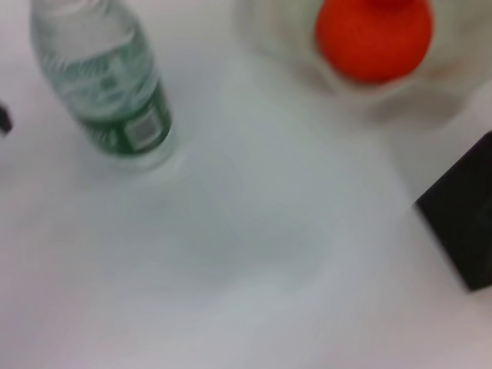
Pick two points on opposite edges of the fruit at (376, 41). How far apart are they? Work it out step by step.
Actual size ≈ 8.2 cm
Edge pixels: (316, 41), (430, 41)
Apparent size = 430 - 316 = 114 px
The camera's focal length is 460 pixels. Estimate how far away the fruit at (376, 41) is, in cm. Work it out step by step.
Distance = focal length · actual size / apparent size = 460 · 8.2 / 114 = 33.1 cm
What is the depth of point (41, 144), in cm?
34.6
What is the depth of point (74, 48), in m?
0.223
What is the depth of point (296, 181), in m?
0.337
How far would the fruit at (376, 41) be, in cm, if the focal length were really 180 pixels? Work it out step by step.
Distance = focal length · actual size / apparent size = 180 · 8.2 / 114 = 12.9 cm
